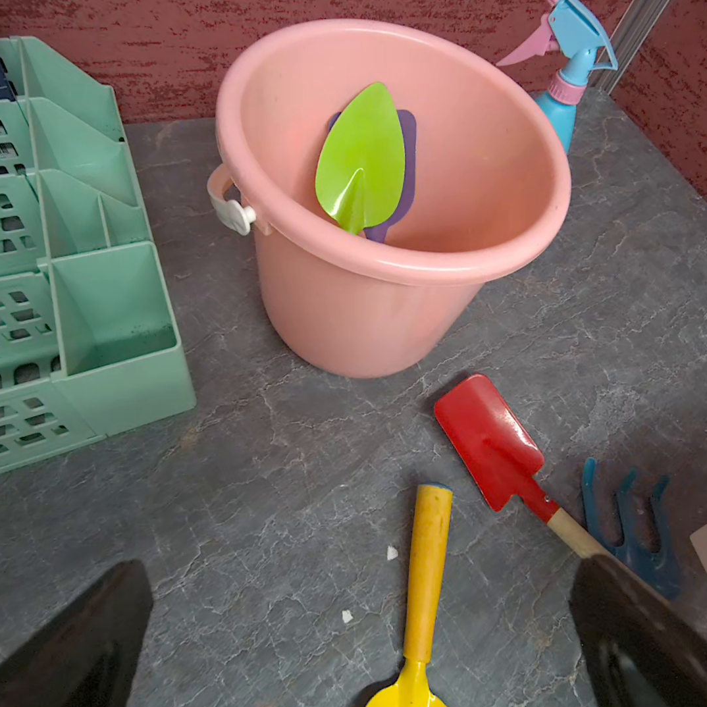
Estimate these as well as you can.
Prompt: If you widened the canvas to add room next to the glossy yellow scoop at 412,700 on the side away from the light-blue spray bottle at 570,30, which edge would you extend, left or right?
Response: Left

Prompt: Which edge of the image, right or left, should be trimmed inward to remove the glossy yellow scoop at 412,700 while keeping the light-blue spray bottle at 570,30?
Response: Left

